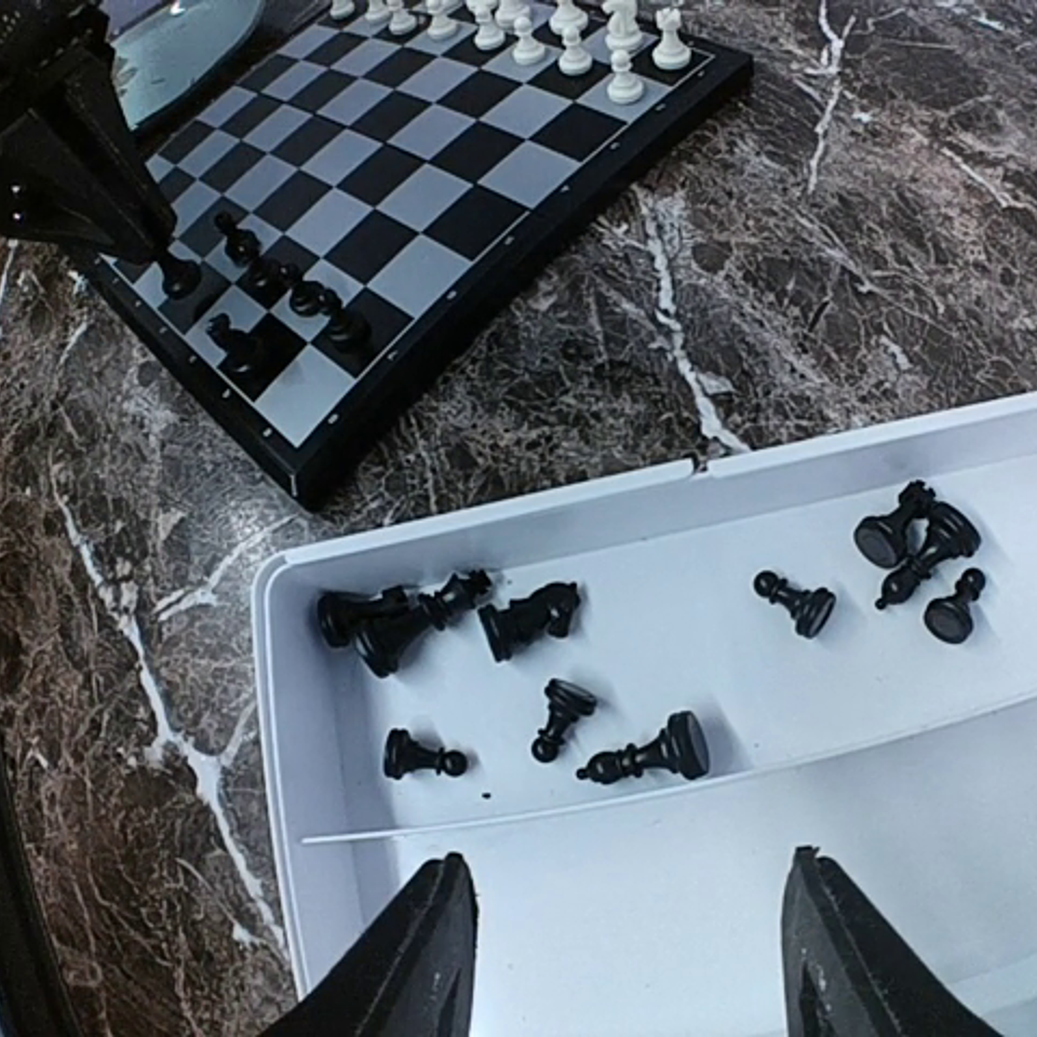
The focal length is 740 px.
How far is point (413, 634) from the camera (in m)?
0.22
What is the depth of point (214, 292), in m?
0.28
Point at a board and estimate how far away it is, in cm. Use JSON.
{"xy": [418, 167], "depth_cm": 29.2}
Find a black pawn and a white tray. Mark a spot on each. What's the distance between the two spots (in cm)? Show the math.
Black pawn: at (811, 605), depth: about 20.7 cm
White tray: at (1031, 789), depth: about 19.0 cm
Difference in the image plane: about 8.9 cm
Depth difference = 20.7 - 19.0 = 1.7 cm
Straight-line distance = sqrt(difference in the image plane^2 + depth difference^2) = sqrt(8.9^2 + 1.7^2) = 9.1 cm
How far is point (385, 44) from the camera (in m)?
0.34
